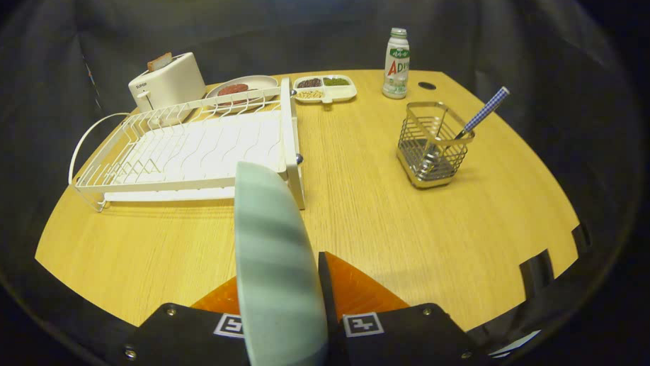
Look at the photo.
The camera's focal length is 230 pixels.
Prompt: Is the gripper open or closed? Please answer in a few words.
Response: Closed on a pale green object.

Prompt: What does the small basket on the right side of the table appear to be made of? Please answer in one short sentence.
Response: It appears to be made of metal wire.

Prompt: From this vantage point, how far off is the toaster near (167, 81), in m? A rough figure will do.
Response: 0.38 m

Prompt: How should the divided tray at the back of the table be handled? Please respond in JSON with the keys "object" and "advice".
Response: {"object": "divided tray", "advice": "Keep it level and move it slowly so that the food in its compartments does not spill or mix."}

